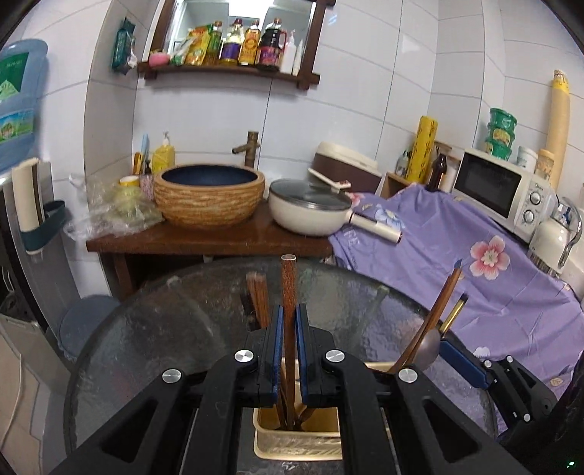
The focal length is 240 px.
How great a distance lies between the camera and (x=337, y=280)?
22.90 inches

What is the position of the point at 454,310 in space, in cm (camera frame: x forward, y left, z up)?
(17.0, -14.8, -6.4)

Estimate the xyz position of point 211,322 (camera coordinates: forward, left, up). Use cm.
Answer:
(39.2, 14.8, -15.4)

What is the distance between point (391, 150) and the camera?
3.723 ft

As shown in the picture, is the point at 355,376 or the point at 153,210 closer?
the point at 355,376

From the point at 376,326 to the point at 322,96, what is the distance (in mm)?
955

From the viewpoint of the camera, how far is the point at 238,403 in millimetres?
61

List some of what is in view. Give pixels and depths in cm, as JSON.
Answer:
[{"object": "basket", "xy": [295, 445], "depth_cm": 14.2}, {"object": "white pan", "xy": [310, 211], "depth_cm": 68.6}, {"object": "woven basin", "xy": [208, 195], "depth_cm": 59.8}, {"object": "wooden counter", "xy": [199, 238], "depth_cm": 63.9}]

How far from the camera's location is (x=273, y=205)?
2.430ft

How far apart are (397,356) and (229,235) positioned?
547 millimetres

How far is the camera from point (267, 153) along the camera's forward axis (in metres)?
1.002

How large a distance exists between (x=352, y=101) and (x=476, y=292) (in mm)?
961

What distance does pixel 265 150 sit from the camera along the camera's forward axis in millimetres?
991

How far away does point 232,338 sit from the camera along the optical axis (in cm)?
37.0

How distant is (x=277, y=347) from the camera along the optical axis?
88mm

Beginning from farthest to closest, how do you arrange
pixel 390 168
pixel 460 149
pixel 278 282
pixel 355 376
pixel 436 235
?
pixel 390 168 → pixel 460 149 → pixel 436 235 → pixel 278 282 → pixel 355 376

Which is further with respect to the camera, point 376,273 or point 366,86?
point 366,86

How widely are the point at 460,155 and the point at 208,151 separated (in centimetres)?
116.0
